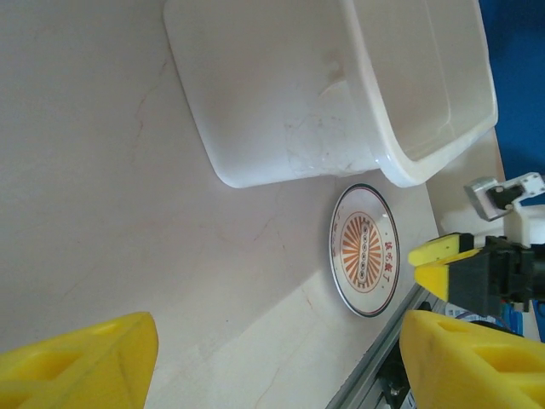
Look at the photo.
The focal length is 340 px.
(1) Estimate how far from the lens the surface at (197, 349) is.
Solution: 278 millimetres
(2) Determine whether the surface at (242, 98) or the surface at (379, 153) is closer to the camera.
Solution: The surface at (379, 153)
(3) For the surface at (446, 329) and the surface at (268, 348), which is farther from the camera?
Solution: The surface at (268, 348)
